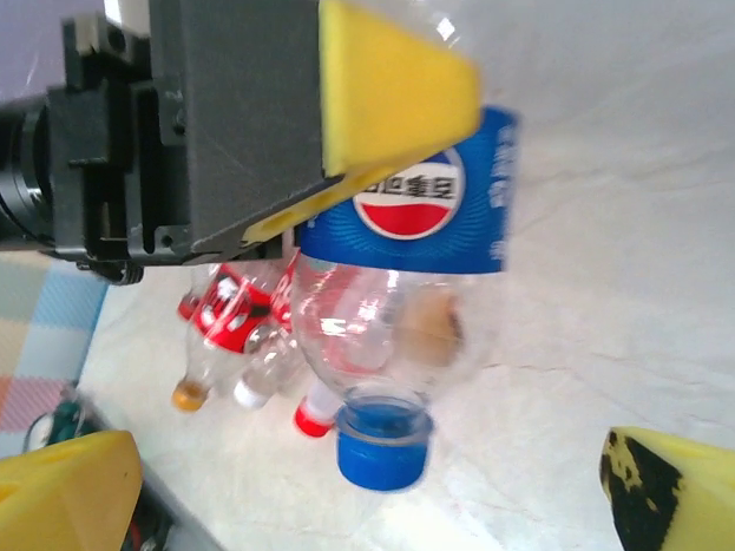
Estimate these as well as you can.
The spot at (398, 312) is how far from the camera?
A. 190 millimeters B. 124 millimeters C. 290 millimeters D. 81 millimeters
Answer: B
What is the depth value of the spot at (126, 73)?
A. 121 millimeters B. 79 millimeters
Answer: A
What's the spatial distance between the spot at (169, 314) and the spot at (514, 77)?
A. 473 millimeters B. 812 millimeters C. 2390 millimeters D. 1393 millimeters
Answer: A
am i right that the spot at (503, 537) is further from camera than the spot at (514, 77)
A. Yes B. No
Answer: B
Tell me the distance from the viewpoint to the spot at (523, 61).
A. 576 millimeters B. 334 millimeters
Answer: B
